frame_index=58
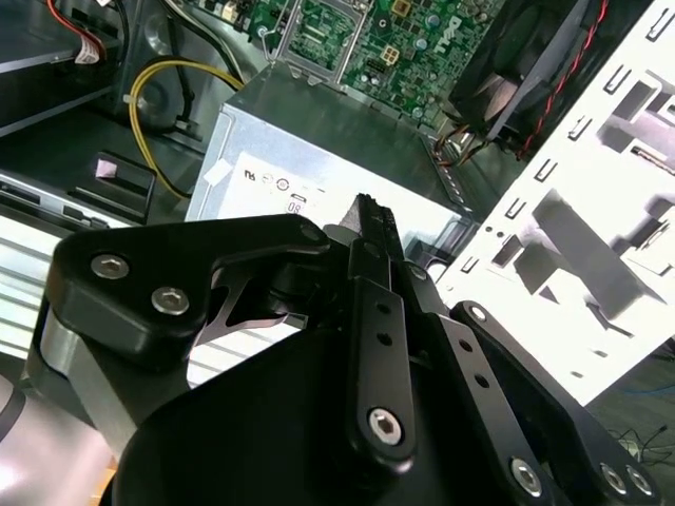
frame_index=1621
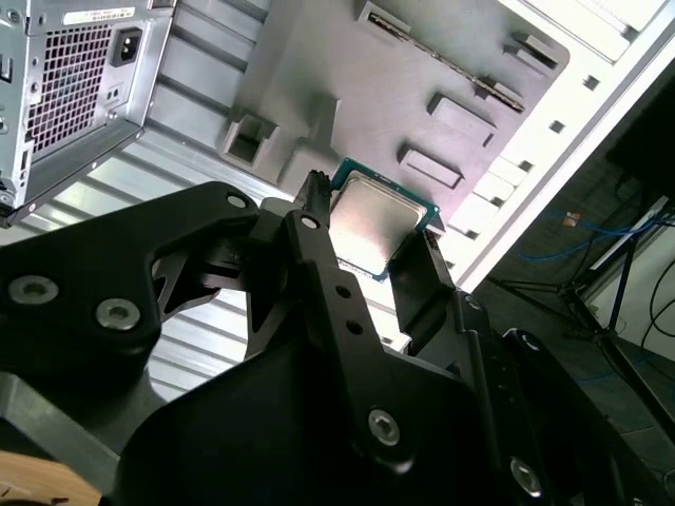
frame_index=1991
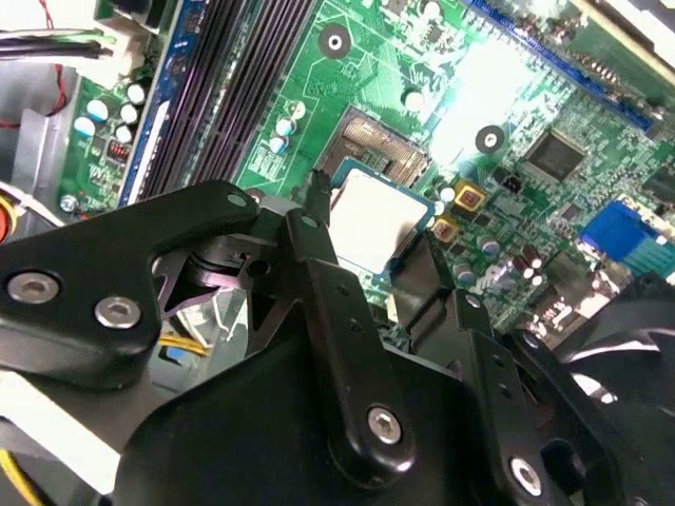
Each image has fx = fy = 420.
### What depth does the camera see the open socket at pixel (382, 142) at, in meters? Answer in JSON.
{"result_m": 0.173}

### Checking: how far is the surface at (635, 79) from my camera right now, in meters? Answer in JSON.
{"result_m": 0.112}

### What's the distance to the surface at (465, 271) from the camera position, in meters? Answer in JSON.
{"result_m": 0.209}

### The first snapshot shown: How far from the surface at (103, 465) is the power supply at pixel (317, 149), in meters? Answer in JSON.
{"result_m": 0.392}

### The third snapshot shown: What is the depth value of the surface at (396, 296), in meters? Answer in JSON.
{"result_m": 0.151}

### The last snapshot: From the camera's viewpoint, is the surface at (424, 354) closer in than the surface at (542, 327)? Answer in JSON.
{"result": true}

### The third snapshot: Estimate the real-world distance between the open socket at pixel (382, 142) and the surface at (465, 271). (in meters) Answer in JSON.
{"result_m": 0.080}

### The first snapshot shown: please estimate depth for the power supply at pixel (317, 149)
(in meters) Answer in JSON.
{"result_m": 0.205}

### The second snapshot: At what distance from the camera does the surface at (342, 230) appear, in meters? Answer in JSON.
{"result_m": 0.147}

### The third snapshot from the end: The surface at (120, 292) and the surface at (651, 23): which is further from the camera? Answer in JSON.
{"result": "surface at (651, 23)"}

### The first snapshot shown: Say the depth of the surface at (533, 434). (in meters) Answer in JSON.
{"result_m": 0.089}

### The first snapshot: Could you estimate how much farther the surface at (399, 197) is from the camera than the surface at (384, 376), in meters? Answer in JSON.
{"result_m": 0.145}

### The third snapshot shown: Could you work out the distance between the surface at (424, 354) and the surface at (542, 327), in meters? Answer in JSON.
{"result_m": 0.139}

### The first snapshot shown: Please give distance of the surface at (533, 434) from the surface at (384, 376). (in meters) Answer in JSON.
{"result_m": 0.043}

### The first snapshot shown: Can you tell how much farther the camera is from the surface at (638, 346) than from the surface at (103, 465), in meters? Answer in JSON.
{"result_m": 0.077}

